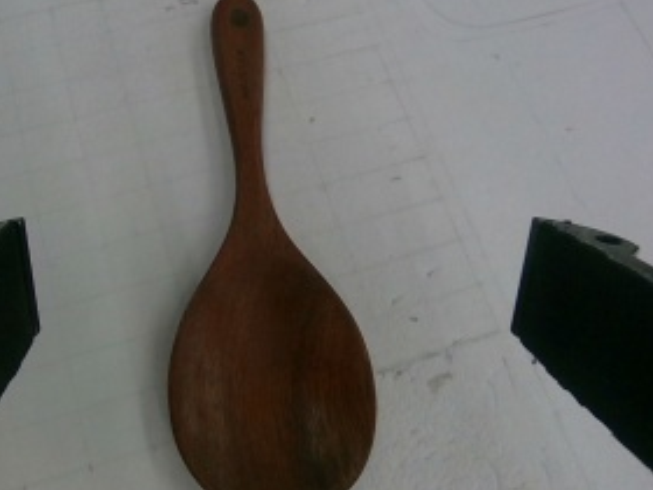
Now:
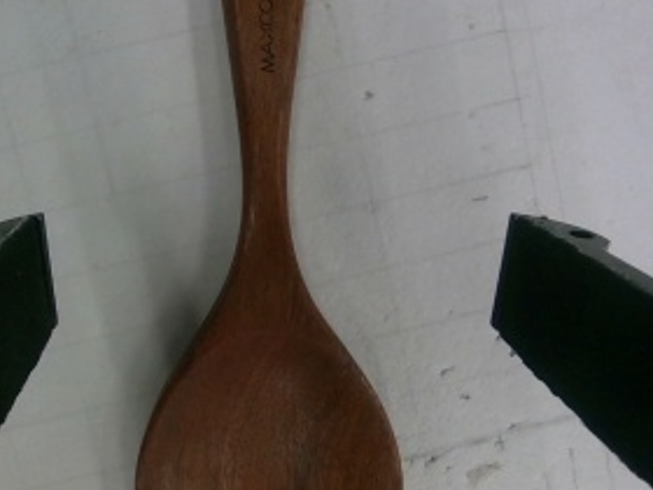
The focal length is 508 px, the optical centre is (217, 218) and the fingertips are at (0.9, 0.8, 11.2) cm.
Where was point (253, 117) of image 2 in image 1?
[238, 123]
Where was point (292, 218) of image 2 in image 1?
[270, 192]
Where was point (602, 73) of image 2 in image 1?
[456, 101]
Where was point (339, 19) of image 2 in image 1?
[287, 79]
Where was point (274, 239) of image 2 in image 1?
[257, 196]
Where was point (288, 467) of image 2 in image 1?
[285, 375]
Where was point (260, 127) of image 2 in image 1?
[243, 128]
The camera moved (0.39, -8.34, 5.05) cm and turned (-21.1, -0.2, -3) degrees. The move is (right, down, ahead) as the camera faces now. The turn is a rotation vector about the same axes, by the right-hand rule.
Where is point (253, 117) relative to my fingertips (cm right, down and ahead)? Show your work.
Same point in image 1: (238, 123)
Lens distortion: small
With the camera's turn undone = (238, 123) rotated by (21.1, 0.2, 3) degrees = (254, -94)
Shift in y = -94 − 117 = -211 px
Pixels from centre = -94 − 218 = -312 px
Depth = (focal length × move down − pixels from centre × move ahead) / shift = (508 × (-8.34) − (-312) × 5.05) / (-211) = (-4236.72 − (-1575.6)) / (-211) = -2661.12 / (-211) = 12.6 cm
Right of the camera = (x − centre x) × depth / focal length = (253 − 217) × 12.6 / 508 = 0.9 cm
Down from the camera = (y − centre y) × depth / focal length = (117 − 218) × 12.6 / 508 = -2.5 cm
From the fingertips = (right, down, depth) − fingertips = (0.9, -2.5, 12.6) − (0.9, 0.8, 11.2) = (0.0, -3.3, 1.4) cm
Would closing now pinch that exact spot? no
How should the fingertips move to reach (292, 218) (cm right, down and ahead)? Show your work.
Same point in image 1: (270, 192)
Lens distortion: small
With the camera's turn undone = (270, 192) rotated by (21.1, 0.2, 3) degrees = (283, -5)
Shift in y = -5 − 218 = -223 px
Pixels from centre = -5 − 218 = -223 px
Depth = (focal length × move down − pixels from centre × move ahead) / shift = (508 × (-8.34) − (-223) × 5.05) / (-223) = (-4236.72 − (-1126.15)) / (-223) = -3110.57 / (-223) = 13.9 cm
Right of the camera = (x − centre x) × depth / focal length = (292 − 217) × 13.9 / 508 = 2.1 cm
Down from the camera = (y − centre y) × depth / focal length = (218 − 218) × 13.9 / 508 = 0.0 cm
From the fingertips = (right, down, depth) − fingertips = (2.1, 0.0, 13.9) − (0.9, 0.8, 11.2) = (1.2, -0.8, 2.7) cm
Would closing now pinch that exact spot? no
